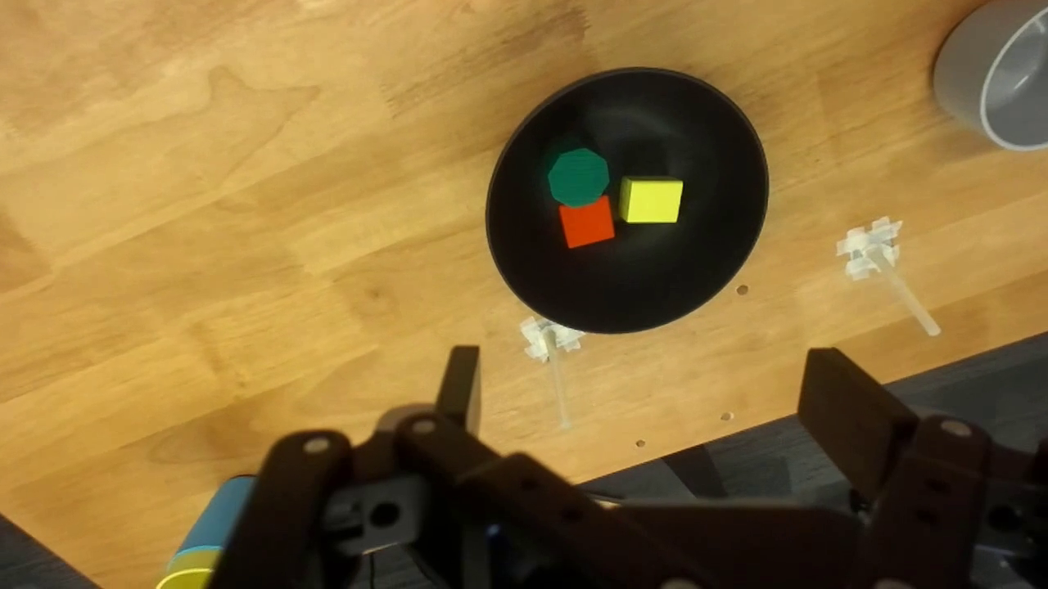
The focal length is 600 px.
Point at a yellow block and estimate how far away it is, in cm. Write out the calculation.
Position in the image: (649, 195)
Edge pixels: (620, 200), (679, 200)
Span in the image = 679 - 620 = 59 px
Physical span ~ 3.9 cm
Distance from the camera = focal length * physical span / span in the image = 600 * 3.9 / 59 = 39.7 cm
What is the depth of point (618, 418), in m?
0.537
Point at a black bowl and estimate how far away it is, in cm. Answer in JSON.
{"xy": [620, 285], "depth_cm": 43.2}
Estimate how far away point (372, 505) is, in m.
0.112
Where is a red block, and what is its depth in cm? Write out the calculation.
Position in the image: (587, 223)
Edge pixels: (562, 228), (612, 216)
Span in the image = sqrt((612 - 562)**2 + (228 - 216)**2) = 51 px
Physical span ~ 3.4 cm
Distance from the camera = focal length * physical span / span in the image = 600 * 3.4 / 51 = 40.0 cm
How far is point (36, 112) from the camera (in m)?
0.372
